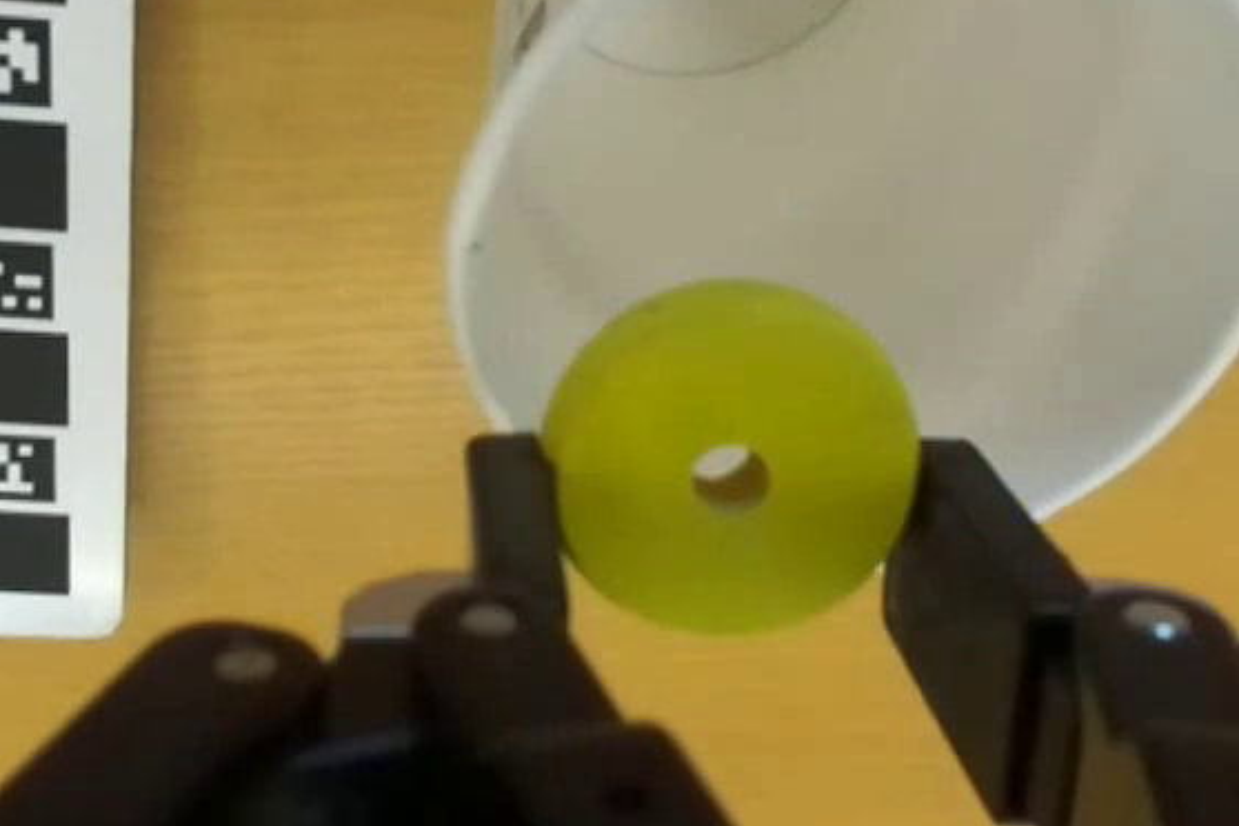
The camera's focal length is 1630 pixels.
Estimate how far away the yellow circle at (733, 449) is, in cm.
16.7
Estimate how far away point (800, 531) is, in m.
0.16
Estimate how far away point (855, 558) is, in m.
0.16
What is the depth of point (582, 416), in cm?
15.5
